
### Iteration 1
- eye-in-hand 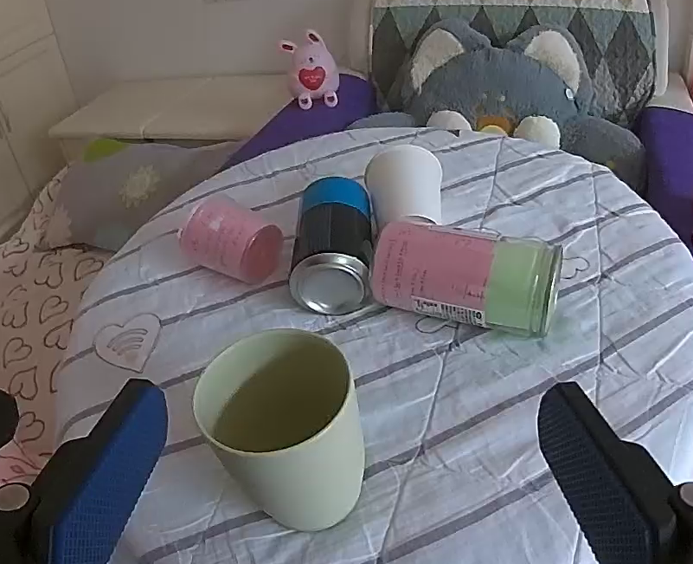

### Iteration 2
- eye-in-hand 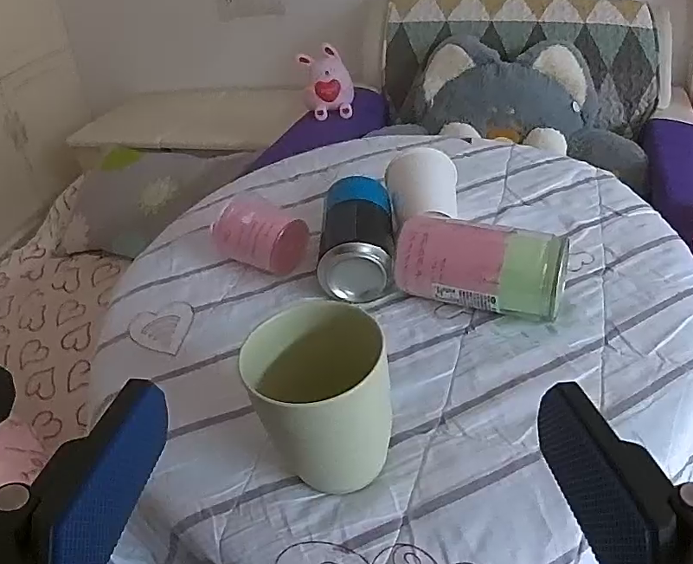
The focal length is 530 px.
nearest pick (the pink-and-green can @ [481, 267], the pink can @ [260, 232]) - The pink-and-green can.
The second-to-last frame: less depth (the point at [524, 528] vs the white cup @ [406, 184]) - The point at [524, 528].
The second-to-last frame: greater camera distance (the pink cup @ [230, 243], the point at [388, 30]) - The point at [388, 30].
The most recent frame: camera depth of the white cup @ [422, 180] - 48.2 cm.
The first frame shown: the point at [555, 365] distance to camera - 34.7 cm.
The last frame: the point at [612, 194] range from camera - 52.5 cm.
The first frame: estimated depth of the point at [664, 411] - 30.1 cm.
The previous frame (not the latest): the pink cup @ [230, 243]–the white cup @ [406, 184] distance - 15.5 cm.
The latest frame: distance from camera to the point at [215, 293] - 48.1 cm.
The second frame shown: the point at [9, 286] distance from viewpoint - 130.2 cm.
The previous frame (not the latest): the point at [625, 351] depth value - 34.4 cm.
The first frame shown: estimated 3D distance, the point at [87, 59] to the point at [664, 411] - 219.4 cm.
